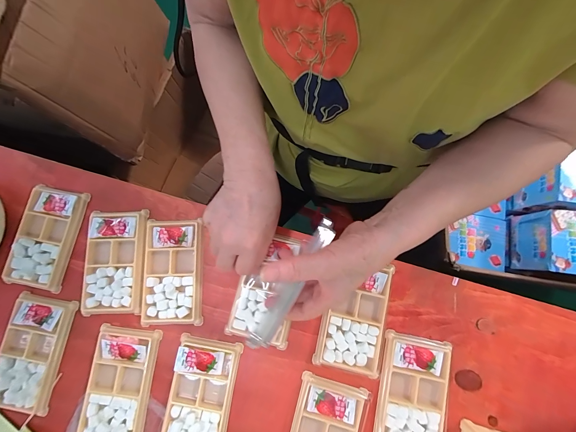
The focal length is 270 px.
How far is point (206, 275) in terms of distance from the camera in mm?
361

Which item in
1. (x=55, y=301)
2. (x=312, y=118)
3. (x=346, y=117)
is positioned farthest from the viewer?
(x=55, y=301)

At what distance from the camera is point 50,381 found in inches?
13.28

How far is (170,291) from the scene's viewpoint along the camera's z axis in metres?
0.338

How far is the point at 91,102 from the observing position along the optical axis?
1.906ft

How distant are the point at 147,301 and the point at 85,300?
85mm

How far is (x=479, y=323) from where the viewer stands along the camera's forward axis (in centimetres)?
33.6

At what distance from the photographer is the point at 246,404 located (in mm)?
332

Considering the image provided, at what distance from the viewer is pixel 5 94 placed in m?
0.452

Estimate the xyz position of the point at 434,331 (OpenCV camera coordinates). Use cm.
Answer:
(18.3, 14.4, 33.5)

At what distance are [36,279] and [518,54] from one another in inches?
22.01

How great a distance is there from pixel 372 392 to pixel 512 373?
0.573 ft

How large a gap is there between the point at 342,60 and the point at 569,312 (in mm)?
413

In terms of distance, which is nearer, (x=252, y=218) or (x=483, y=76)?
(x=483, y=76)

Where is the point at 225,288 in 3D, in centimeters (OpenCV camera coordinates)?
(-8.4, 9.7, 35.9)

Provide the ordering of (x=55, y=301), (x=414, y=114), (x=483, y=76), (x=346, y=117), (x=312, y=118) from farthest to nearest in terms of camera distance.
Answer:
1. (x=55, y=301)
2. (x=312, y=118)
3. (x=346, y=117)
4. (x=414, y=114)
5. (x=483, y=76)

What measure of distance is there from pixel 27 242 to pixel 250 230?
322 millimetres

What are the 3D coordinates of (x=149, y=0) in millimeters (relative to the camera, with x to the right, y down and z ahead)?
(-361, -564, 700)

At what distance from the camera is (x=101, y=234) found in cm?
36.1

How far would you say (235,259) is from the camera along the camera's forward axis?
30.6cm

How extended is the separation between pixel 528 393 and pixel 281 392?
302 mm

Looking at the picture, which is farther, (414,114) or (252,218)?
(252,218)

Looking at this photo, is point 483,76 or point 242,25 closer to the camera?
point 483,76
